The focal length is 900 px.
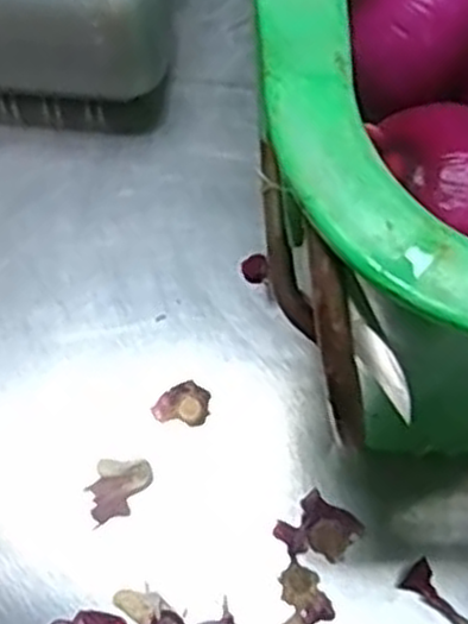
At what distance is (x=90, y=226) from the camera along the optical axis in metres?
0.543

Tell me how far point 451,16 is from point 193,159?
0.182 m

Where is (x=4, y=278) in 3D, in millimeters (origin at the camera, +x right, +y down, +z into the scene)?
(-136, -20, 532)

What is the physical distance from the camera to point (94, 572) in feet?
1.540

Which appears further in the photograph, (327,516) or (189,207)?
(189,207)

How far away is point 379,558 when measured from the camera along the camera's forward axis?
475mm

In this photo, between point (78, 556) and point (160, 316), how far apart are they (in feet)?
0.454

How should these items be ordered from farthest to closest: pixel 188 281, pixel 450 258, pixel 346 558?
pixel 188 281
pixel 346 558
pixel 450 258

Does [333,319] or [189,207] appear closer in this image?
[333,319]

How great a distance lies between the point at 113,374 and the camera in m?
0.505

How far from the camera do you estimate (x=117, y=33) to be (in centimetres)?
48.3

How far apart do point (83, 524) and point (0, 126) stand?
0.264m

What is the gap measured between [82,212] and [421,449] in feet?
0.799

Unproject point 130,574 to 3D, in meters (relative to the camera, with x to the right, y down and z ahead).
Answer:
(-0.054, 0.136, 0.470)

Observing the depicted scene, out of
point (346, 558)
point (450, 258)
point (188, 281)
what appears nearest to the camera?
point (450, 258)

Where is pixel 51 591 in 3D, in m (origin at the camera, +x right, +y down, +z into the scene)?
(-0.094, 0.144, 0.468)

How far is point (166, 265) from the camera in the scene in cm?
53.2

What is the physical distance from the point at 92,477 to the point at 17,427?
0.172 feet

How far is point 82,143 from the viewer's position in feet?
1.866

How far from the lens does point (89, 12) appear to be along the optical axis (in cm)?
46.4

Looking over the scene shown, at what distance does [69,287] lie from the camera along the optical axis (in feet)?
1.737

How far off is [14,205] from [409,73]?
0.813ft

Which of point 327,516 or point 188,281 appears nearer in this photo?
point 327,516
